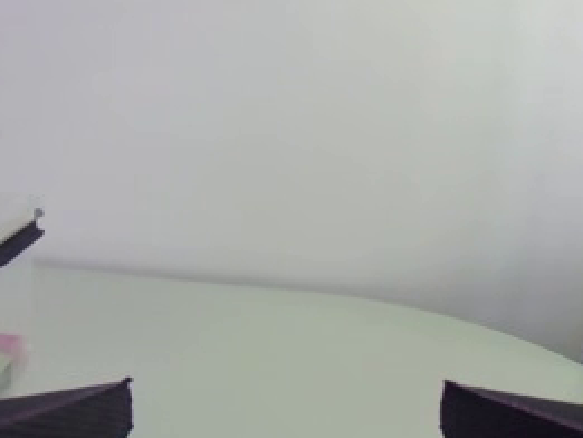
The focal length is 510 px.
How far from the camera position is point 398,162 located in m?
0.77

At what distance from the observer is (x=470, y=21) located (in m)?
0.72

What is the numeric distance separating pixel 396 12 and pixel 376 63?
0.09 m

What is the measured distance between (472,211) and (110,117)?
0.59m

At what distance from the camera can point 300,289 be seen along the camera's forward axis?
32.13 inches

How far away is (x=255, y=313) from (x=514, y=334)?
19.89 inches

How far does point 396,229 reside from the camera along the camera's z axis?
0.80m

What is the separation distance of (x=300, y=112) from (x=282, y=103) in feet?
0.10

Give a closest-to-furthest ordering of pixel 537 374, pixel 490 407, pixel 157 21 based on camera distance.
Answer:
pixel 490 407 → pixel 537 374 → pixel 157 21

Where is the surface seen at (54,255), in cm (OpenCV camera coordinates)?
(-39.0, 5.5, 77.4)

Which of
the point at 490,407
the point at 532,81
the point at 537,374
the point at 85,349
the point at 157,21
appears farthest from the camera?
the point at 532,81

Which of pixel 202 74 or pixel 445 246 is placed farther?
pixel 445 246

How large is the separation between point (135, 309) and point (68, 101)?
33.8cm

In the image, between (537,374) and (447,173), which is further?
(447,173)

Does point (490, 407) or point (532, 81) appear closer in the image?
point (490, 407)

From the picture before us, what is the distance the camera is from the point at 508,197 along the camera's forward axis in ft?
2.62

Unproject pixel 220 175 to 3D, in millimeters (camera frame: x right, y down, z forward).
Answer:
(-107, -66, 761)

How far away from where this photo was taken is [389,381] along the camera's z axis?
1.806ft

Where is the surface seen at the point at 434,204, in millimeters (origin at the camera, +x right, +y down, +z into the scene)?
(229, -25, 795)

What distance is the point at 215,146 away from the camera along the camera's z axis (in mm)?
750

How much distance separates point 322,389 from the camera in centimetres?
51.8

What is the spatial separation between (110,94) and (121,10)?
0.13m

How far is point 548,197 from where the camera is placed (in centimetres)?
80.3
